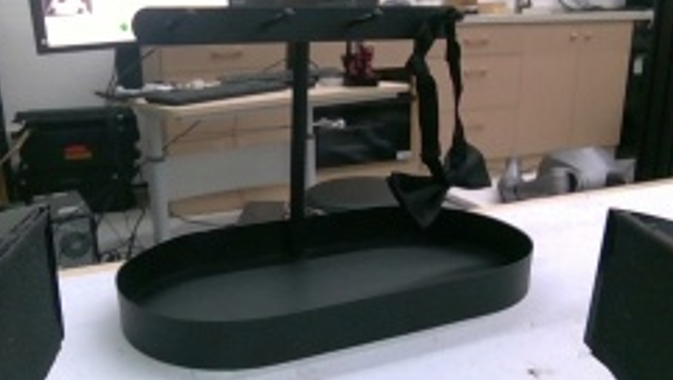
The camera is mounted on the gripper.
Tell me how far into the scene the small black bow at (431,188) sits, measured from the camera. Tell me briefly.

Estimated at 0.51 m.

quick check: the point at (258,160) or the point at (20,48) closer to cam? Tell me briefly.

Looks like the point at (258,160).

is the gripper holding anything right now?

No, the gripper isn't holding anything; there's open space between its two dark fingers and the stand.

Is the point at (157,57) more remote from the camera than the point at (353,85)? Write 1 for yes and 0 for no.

1

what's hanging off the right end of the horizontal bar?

It's a black bow tie hanging by its strap.

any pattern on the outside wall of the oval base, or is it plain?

It's plain black with no visible pattern.

